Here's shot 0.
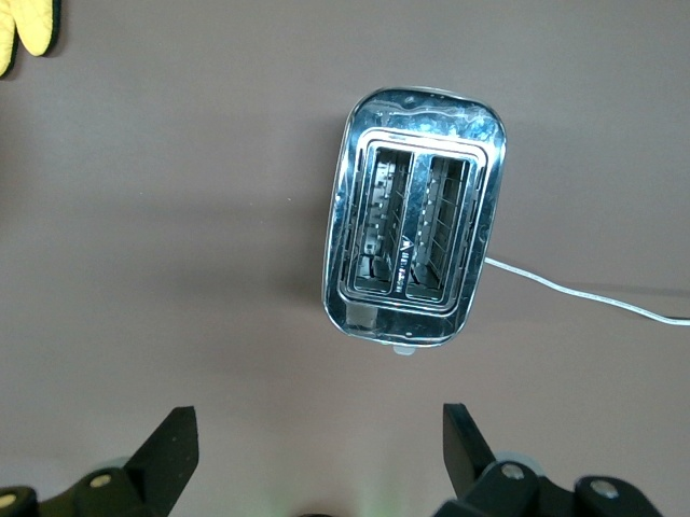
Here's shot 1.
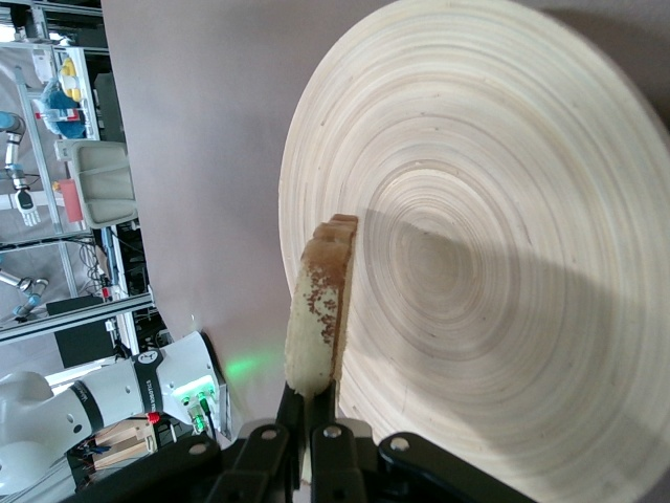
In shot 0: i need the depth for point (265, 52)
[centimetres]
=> 53.2
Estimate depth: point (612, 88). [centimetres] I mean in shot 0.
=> 52.4
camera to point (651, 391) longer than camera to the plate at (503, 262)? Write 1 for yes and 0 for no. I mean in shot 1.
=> 0
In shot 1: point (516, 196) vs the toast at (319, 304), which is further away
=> point (516, 196)
